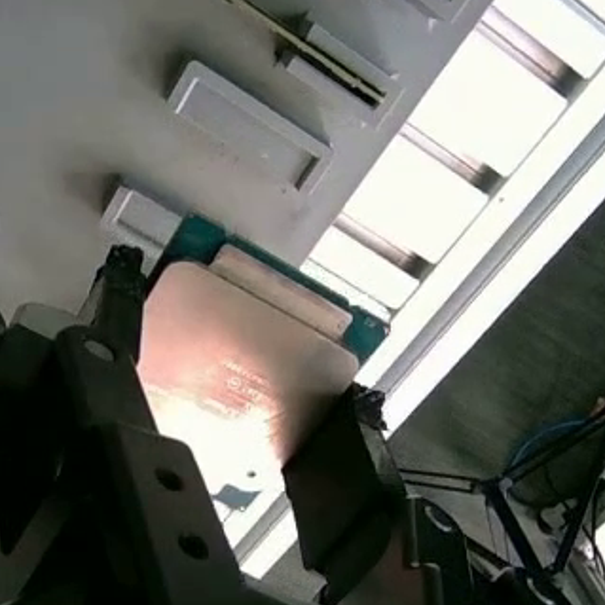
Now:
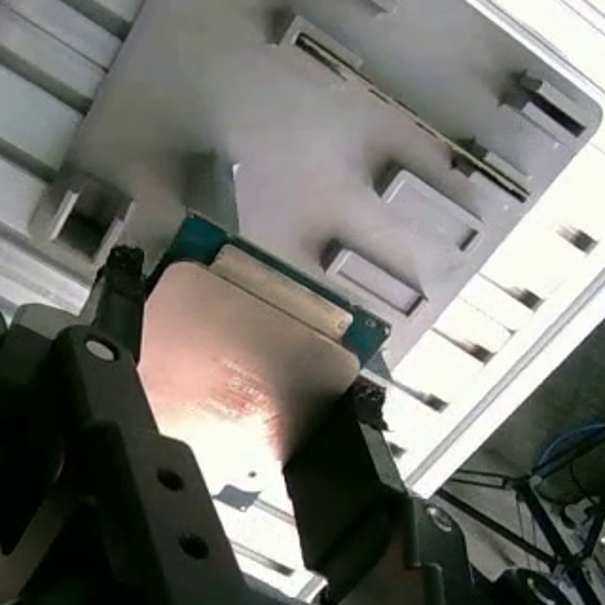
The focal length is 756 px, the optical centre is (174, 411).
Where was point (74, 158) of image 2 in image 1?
out of view
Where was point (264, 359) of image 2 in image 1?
moved
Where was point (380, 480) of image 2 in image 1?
on the gripper
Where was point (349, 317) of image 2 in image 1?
moved
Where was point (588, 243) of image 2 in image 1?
[494, 181]
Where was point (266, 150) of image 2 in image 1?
out of view
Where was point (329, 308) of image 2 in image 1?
moved
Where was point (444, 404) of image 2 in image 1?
hidden
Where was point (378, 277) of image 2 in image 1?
hidden
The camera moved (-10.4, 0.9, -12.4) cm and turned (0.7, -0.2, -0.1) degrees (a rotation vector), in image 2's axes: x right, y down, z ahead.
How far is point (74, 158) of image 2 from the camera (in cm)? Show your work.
In image 1: out of view, so can't triangulate
Depth by eye ~ 38.1 cm
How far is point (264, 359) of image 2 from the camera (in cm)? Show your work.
In image 1: it moved, so can't triangulate
Depth by eye ~ 14.2 cm
